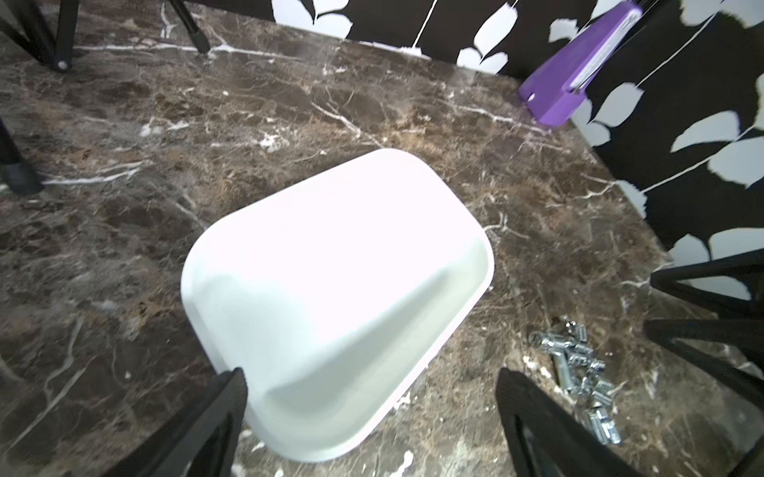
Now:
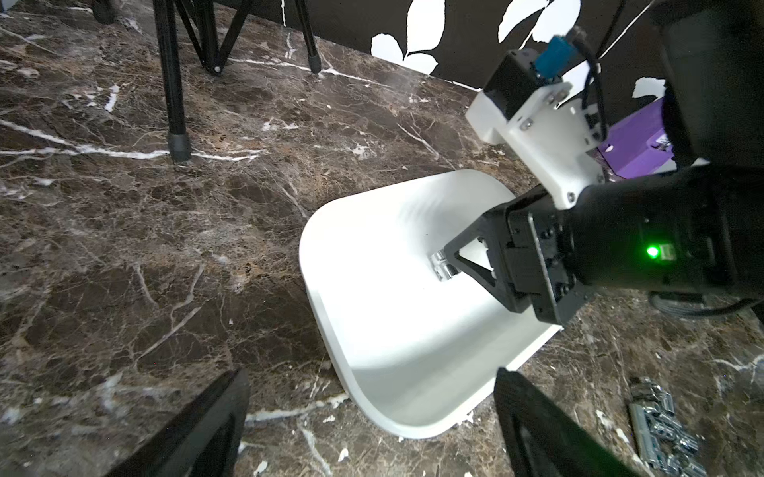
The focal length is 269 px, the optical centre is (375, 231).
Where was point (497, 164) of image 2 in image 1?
[424, 131]
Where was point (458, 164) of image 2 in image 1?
[382, 138]
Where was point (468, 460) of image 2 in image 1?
[407, 440]
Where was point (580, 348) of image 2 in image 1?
[508, 303]
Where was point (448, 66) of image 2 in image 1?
[365, 26]
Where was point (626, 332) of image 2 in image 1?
[548, 277]
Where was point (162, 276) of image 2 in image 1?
[25, 345]
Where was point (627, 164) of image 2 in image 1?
[548, 111]
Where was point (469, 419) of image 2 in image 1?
[406, 400]
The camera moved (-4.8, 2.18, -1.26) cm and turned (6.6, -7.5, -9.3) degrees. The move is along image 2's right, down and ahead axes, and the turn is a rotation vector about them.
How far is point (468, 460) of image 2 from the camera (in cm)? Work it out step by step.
Match in image 1: (407, 440)
Lens distortion: small, but non-square pixels can throw off triangulation
Depth by eye ≈ 21.1 cm
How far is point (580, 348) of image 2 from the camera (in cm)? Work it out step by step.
Match in image 1: (508, 303)
Lens distortion: small
Without the rotation = (508, 303) rotated by (-6.6, 7.5, 9.3) degrees = (544, 371)
Shift in x = 544 − 580 = -36 px
Pixels from centre = 544 − 375 = 169 px
Depth = (focal length × move right − pixels from centre × move ahead) ÷ shift = (269 × (-4.8) − 169 × (-1.26)) ÷ (-36) = (-1291.2 − (-212.94)) ÷ (-36) = -1078.26 ÷ (-36) = 30.0 cm
